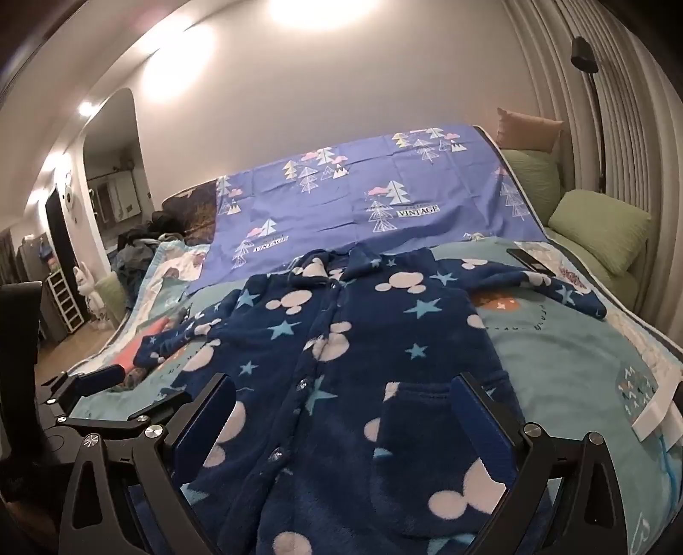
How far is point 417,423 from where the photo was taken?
19.9 cm

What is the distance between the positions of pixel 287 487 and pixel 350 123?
1518mm

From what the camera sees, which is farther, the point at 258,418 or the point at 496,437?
the point at 258,418

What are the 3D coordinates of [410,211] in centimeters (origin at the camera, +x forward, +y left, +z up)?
(98.4, -26.3, 34.7)

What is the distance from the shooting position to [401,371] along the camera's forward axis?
0.26m

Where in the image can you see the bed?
(568, 367)

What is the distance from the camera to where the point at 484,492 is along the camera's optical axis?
0.13 meters

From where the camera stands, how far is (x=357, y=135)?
1.23 meters

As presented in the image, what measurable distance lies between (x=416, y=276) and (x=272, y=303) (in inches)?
10.46

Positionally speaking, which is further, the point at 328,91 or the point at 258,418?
the point at 328,91

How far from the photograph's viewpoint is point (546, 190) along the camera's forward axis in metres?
0.95

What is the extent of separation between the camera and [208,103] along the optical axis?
1187 millimetres

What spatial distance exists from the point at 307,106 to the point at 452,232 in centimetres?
106.9

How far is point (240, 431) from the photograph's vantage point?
0.21 meters

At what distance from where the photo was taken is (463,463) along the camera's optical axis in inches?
6.08

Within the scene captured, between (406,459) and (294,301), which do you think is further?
(294,301)

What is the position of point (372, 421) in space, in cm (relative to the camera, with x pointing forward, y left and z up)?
(21.1, -2.5, -10.6)

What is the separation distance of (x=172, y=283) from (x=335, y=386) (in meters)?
1.08
